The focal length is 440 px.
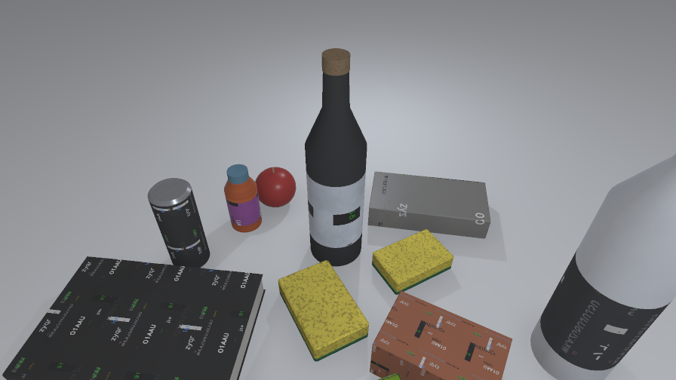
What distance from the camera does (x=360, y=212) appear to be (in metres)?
0.58

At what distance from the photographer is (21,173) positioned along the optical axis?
78.6 centimetres

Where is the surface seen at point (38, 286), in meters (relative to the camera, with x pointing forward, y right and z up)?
(0.600, -0.410, -0.133)

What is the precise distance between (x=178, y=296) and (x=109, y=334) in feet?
0.28

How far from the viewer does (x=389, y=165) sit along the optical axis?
2.643 ft

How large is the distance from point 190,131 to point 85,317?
0.45 m

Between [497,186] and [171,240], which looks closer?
[171,240]

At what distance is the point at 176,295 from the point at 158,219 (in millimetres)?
99

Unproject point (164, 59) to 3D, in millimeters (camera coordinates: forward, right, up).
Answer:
(1139, -452, 338)

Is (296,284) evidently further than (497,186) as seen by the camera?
No

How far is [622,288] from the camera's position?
391 mm

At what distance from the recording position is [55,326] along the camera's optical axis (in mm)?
516

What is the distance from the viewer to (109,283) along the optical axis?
1.847ft

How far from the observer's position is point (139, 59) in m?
1.14

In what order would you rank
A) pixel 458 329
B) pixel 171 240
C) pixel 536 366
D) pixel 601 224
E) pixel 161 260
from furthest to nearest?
pixel 161 260 > pixel 171 240 > pixel 536 366 > pixel 458 329 > pixel 601 224

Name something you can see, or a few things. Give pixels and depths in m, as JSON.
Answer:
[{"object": "box", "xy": [429, 204], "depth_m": 0.670}, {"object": "bottle", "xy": [242, 199], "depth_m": 0.633}, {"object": "sponge", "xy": [412, 261], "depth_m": 0.601}, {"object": "can", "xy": [179, 222], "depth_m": 0.554}]

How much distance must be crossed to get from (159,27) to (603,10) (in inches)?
55.31

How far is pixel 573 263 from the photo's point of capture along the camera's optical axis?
17.41 inches
